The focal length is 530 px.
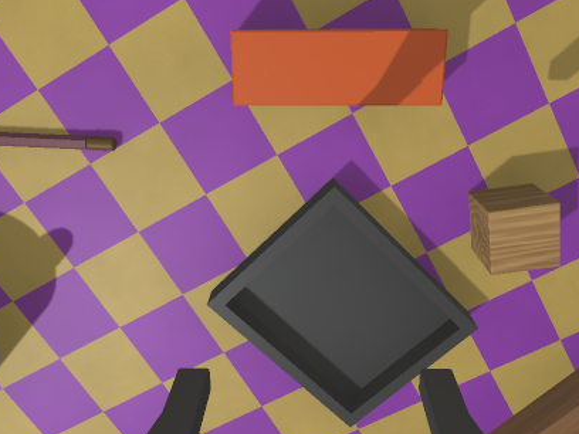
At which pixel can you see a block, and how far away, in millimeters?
(338, 67), 233 millimeters

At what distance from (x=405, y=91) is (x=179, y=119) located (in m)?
0.115

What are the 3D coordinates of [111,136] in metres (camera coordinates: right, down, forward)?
(-0.092, -0.042, 0.274)

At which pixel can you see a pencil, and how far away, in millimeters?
(26, 139), 272 millimeters

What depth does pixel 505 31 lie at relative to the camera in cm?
25.4

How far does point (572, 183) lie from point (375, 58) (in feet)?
0.438

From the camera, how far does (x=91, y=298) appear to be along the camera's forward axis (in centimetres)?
31.1

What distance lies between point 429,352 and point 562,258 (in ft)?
0.299

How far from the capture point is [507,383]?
32.3cm

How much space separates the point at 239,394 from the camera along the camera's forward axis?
33.1 cm

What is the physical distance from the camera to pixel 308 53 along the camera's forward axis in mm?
231

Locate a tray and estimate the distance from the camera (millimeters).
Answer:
[341, 305], 304 millimeters

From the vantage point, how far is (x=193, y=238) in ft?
0.971

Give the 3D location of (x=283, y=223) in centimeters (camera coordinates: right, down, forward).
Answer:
(-0.3, 0.3, 29.1)

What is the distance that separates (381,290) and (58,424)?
0.222m

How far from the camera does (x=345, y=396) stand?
0.324 meters

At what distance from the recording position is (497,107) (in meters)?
0.266
